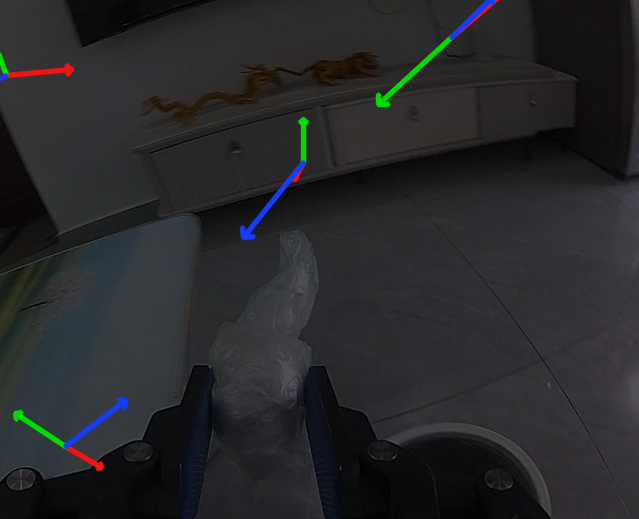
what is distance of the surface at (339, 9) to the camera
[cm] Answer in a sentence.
From where the picture was taken, the surface at (339, 9) is about 130.3 cm away.
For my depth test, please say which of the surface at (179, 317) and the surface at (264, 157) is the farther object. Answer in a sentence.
In terms of distance to the camera, between the surface at (179, 317) and the surface at (264, 157) the larger belongs to the surface at (264, 157).
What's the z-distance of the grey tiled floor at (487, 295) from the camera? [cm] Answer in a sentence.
The grey tiled floor at (487, 295) is at a depth of 95.0 cm.
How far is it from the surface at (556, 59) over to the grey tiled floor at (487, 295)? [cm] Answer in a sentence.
The distance from the surface at (556, 59) to the grey tiled floor at (487, 295) is 133.9 cm.
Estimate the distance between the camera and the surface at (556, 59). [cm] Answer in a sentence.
Looking through the camera, the surface at (556, 59) is about 142.3 cm away.
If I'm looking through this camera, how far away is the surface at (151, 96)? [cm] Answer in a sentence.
From where the picture was taken, the surface at (151, 96) is about 132.3 cm away.
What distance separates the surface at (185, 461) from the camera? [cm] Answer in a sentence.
As far as I can tell, the surface at (185, 461) is 7.2 cm from the camera.
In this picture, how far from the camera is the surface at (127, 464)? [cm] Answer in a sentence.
Seen from the camera, the surface at (127, 464) lies at a depth of 6.4 cm.
